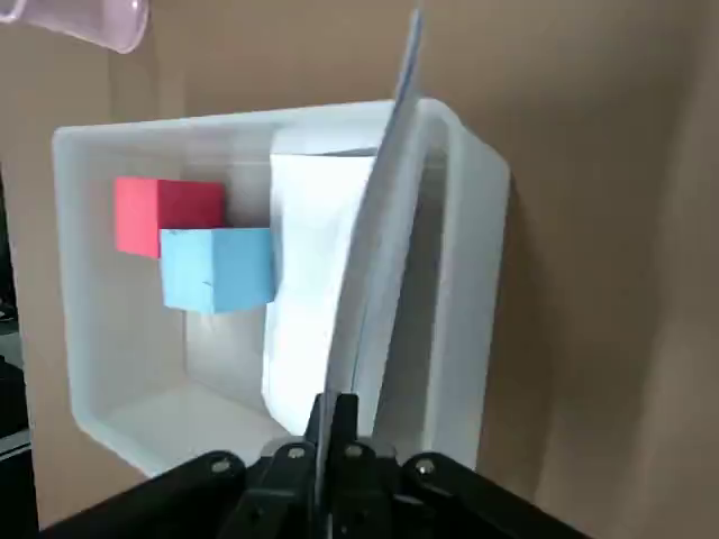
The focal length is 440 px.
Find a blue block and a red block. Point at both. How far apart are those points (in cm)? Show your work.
Blue block: at (219, 270), depth ≈ 30.2 cm
Red block: at (165, 213), depth ≈ 33.1 cm
Gap in the image plane ≈ 6.7 cm
Depth gap = 33.1 - 30.2 = 2.9 cm
Total distance = sqrt(gap in the image plane^2 + depth gap^2) = sqrt(6.7^2 + 2.9^2) = 7.3 cm
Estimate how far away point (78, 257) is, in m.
0.345
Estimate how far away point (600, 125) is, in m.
0.214
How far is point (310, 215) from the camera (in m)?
0.321
